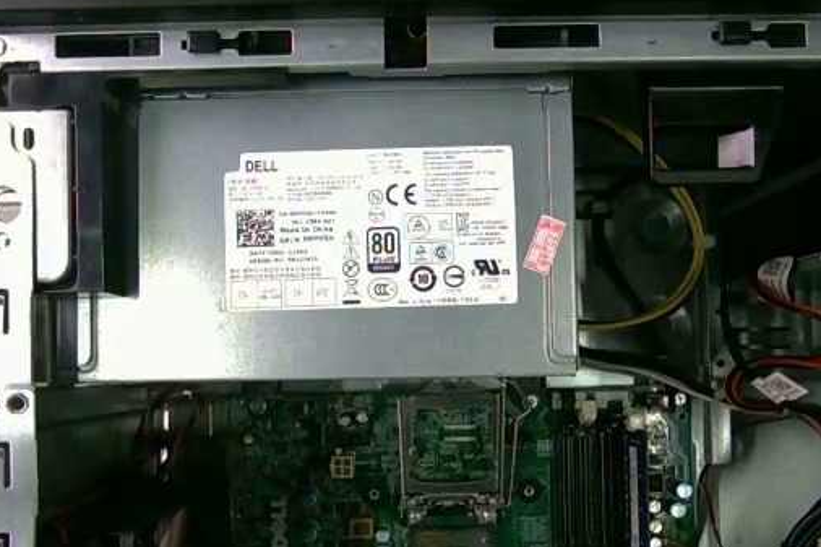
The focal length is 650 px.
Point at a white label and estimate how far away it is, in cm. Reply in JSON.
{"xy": [348, 228], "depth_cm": 17.2}
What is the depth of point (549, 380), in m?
0.321
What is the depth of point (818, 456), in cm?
32.6
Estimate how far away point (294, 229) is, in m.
0.172
